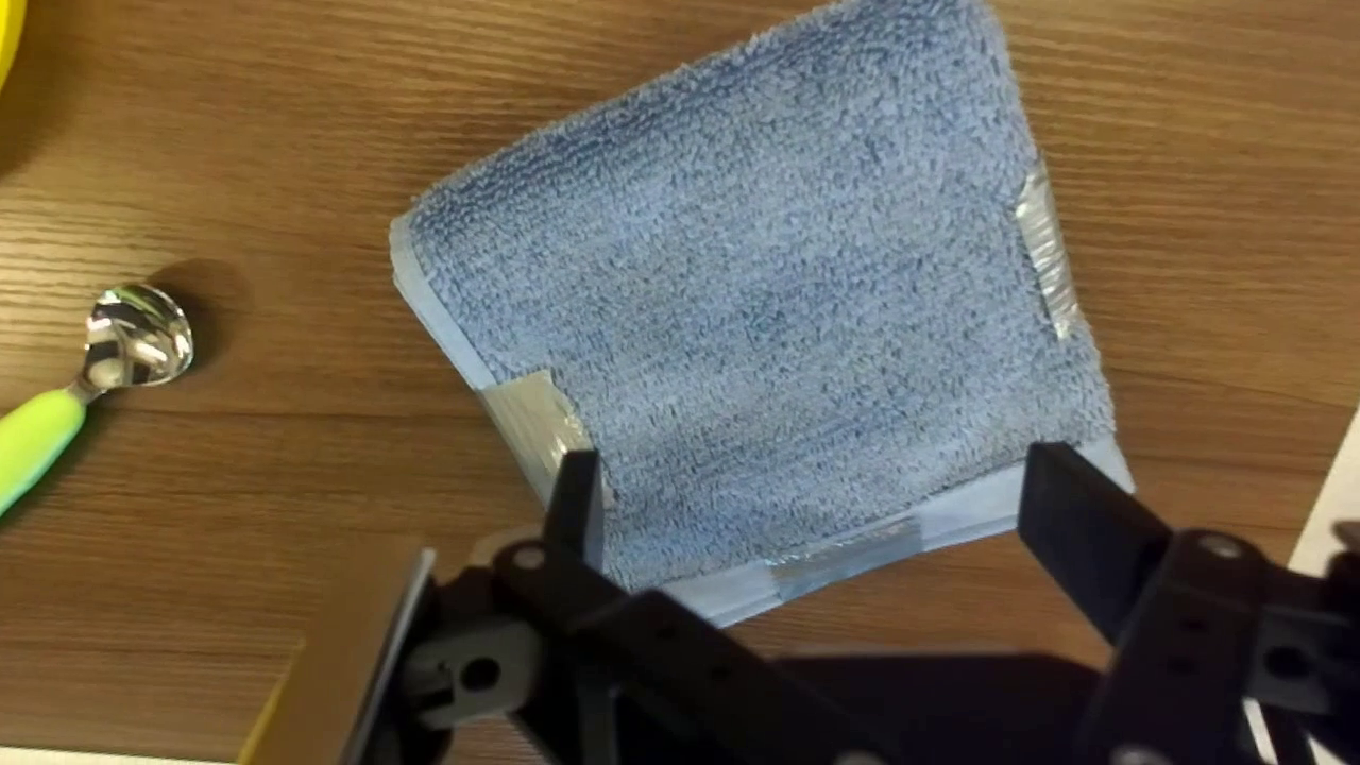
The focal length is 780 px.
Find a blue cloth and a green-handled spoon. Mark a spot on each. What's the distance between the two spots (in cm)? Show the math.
Blue cloth: at (734, 251), depth ≈ 21.7 cm
Green-handled spoon: at (139, 338), depth ≈ 24.9 cm
Offset across the image ≈ 18.9 cm
Depth offset = 24.9 - 21.7 = 3.2 cm
Straight-line distance = √(offset across the image² + depth offset²) = √(18.9² + 3.2²) = 19.2 cm
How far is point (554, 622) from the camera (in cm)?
10.0
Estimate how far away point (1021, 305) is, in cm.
21.7
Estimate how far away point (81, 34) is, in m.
0.227
